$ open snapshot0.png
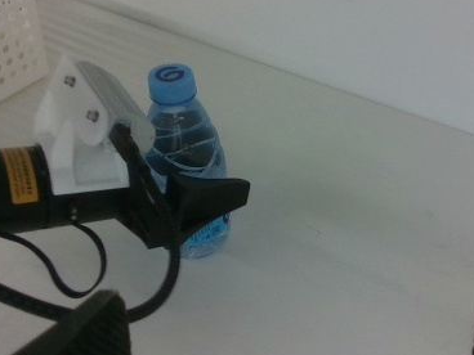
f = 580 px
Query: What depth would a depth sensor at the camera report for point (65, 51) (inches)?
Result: Looks like 29.3in.
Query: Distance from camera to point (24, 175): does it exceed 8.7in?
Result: Yes.
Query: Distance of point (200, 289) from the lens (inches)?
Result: 18.5in, roughly.
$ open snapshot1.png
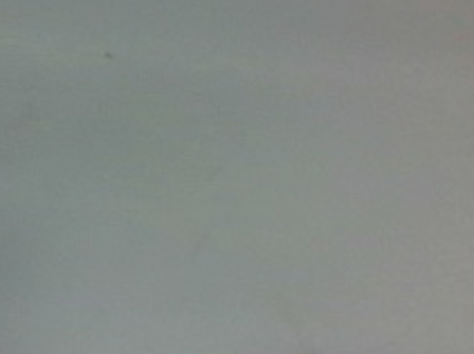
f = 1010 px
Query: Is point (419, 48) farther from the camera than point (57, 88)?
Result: Yes.
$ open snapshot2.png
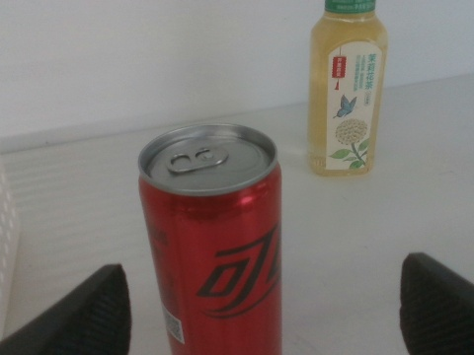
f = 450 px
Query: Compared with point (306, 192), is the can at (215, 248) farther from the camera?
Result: No.
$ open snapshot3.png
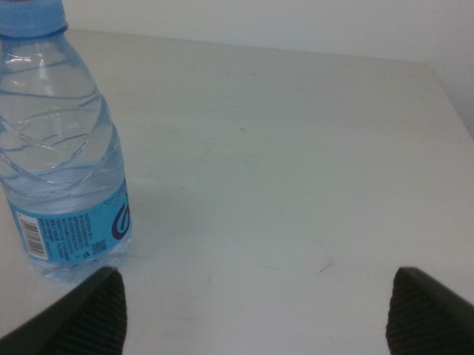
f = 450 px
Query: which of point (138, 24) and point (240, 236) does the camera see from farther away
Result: Point (138, 24) is the more distant one.
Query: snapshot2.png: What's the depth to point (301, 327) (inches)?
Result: Approximately 10.9in.
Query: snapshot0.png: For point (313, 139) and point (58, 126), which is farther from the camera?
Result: Looks like point (313, 139).
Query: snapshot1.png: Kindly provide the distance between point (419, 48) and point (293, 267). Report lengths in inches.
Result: About 6.7in, straight-line.
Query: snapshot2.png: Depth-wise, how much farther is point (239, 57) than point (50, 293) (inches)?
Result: 8.4in.
